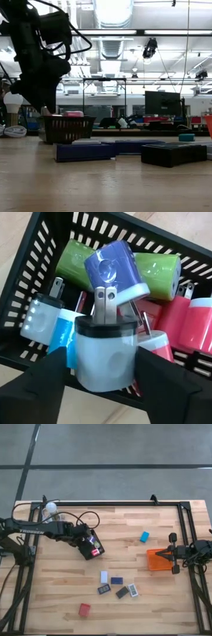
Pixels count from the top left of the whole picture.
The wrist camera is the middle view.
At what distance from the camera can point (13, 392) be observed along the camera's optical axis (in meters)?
0.054

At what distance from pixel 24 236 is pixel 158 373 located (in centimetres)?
10.3

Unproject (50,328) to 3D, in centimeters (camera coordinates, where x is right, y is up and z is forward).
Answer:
(-4.0, -0.8, 13.2)

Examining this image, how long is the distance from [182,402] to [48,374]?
47mm

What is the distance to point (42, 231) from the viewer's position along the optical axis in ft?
0.395

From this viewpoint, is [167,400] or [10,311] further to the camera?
[10,311]

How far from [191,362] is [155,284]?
0.069 m

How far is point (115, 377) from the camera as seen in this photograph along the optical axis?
0.091 m

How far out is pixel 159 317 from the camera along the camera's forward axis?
0.149 meters

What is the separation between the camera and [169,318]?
5.67 inches

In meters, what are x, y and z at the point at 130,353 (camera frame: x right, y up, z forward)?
(0.011, -0.017, 0.094)

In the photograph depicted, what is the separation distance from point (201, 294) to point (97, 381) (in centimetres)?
12.0

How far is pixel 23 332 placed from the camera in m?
0.130

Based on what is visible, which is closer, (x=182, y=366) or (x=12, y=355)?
(x=12, y=355)

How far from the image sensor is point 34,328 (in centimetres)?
13.1

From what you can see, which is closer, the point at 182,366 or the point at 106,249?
the point at 106,249

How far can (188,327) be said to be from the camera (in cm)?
13.2
